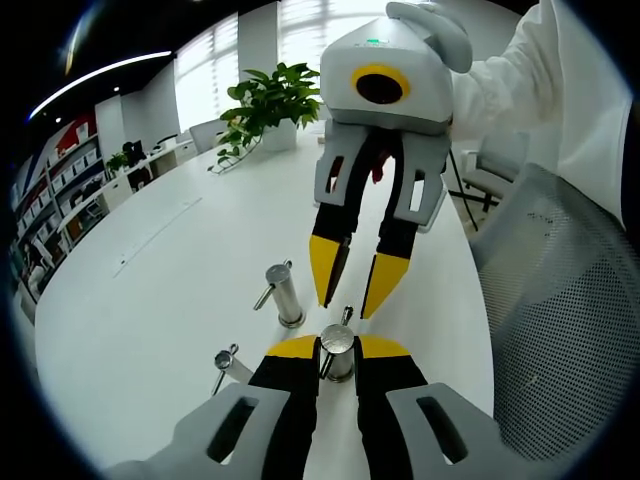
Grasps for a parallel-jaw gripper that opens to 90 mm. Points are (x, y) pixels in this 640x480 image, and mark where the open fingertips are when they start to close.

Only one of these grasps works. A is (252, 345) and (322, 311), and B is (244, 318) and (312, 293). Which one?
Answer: B

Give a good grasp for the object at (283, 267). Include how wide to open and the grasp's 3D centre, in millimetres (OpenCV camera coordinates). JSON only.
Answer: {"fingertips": [[249, 303], [321, 299]], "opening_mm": 63, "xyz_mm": [-43, 49, 171]}

